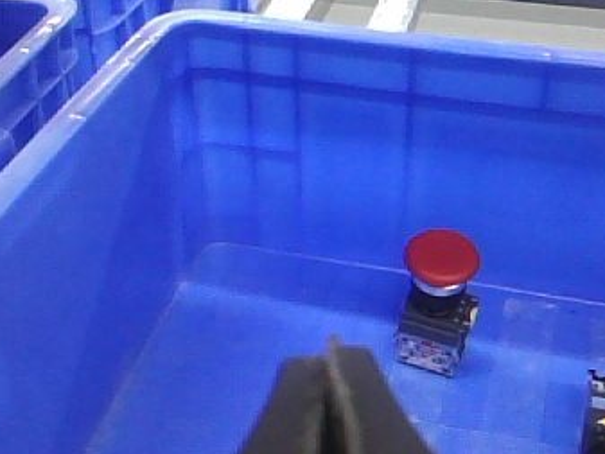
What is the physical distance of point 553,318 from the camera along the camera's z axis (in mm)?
489

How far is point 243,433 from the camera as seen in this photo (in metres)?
0.440

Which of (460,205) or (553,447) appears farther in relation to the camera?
(460,205)

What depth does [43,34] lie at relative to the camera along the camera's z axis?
0.449m

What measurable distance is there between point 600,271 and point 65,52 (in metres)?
0.315

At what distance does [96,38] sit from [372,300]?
21.9 cm

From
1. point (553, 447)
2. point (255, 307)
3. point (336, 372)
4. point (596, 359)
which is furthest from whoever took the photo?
point (255, 307)

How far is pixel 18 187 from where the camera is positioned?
347mm

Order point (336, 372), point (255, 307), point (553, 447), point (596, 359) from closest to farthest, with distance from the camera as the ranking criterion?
point (336, 372)
point (553, 447)
point (596, 359)
point (255, 307)

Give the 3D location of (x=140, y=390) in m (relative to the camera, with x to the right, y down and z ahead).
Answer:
(-0.083, 0.084, 0.461)

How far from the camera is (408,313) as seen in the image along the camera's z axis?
1.476ft

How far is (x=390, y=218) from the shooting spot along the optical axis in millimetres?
500

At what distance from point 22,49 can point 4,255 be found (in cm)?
13.9

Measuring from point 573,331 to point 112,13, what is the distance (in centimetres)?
32.2

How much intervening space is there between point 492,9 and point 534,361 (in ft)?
1.843

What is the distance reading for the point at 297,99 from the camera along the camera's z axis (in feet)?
1.538

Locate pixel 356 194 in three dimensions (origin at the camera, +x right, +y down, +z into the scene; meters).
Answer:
(0.031, -0.018, 0.496)

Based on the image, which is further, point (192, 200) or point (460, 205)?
point (192, 200)

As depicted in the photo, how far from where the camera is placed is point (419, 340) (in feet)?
1.494

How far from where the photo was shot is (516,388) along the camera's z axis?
455mm

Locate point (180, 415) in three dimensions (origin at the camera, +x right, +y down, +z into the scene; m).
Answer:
(-0.061, 0.094, 0.447)

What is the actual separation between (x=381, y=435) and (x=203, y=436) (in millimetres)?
360

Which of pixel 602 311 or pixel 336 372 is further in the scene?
pixel 602 311
